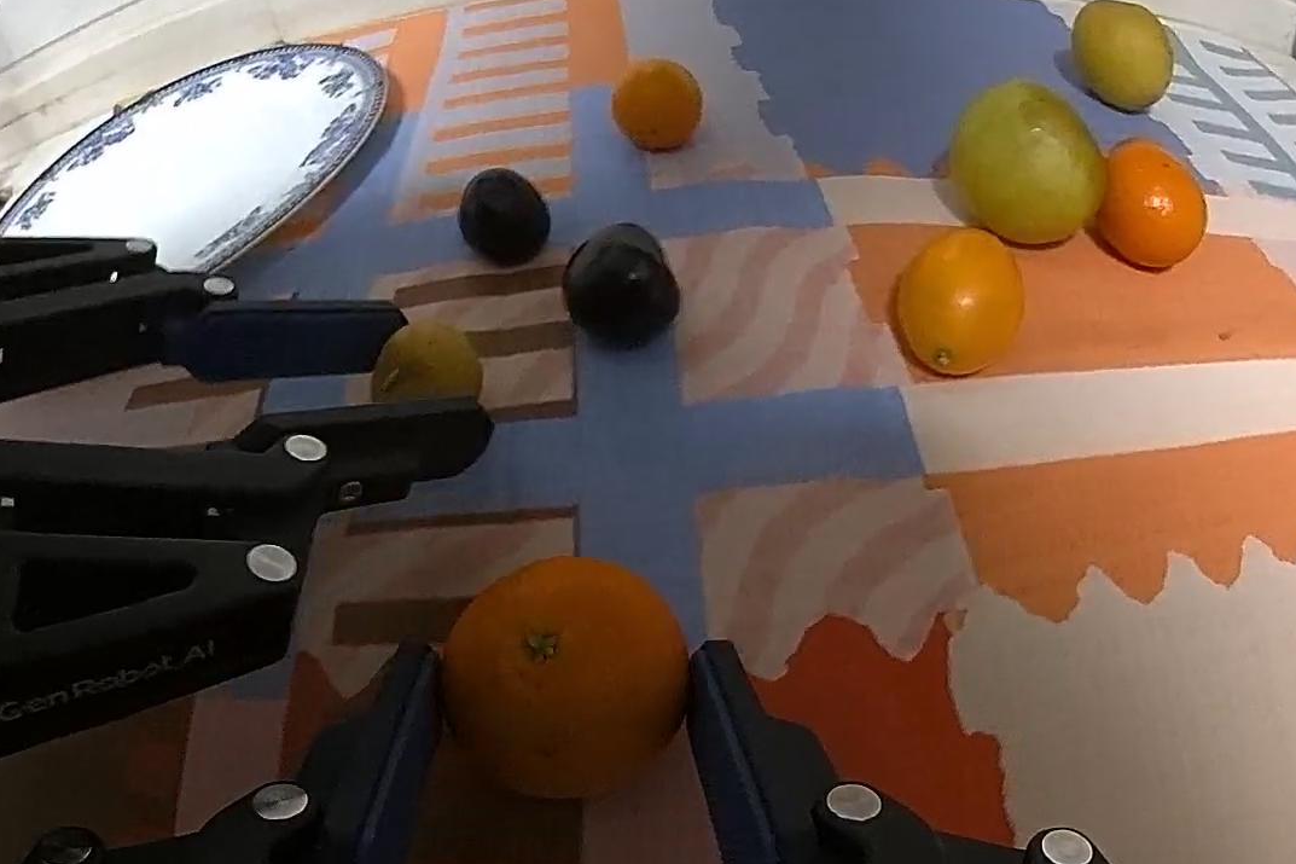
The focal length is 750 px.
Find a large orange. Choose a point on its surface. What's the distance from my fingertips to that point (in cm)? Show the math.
Where the fingertips would meet: at (571, 666), depth ≈ 12.9 cm
Large orange: at (569, 656), depth ≈ 10.5 cm
Ahead = object depth - fingertip depth = 10.5 - 12.9 = -2.4 cm
Right of the fingertips ≈ 0.0 cm
Down from the fingertips ≈ -0.8 cm
Total distance = sqrt(ahead^2 + right^2 + down^2) = sqrt((-2.4)^2 + 0.0^2 + (-0.8)^2) = 2.5 cm
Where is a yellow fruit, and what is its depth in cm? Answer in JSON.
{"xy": [1120, 46], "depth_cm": 20.3}
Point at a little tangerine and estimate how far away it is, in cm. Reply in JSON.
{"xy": [657, 94], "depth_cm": 21.6}
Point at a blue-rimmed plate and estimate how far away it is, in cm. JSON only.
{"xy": [234, 144], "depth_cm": 28.4}
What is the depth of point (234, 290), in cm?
14.7
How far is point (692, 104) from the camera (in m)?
0.218
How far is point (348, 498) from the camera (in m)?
0.132
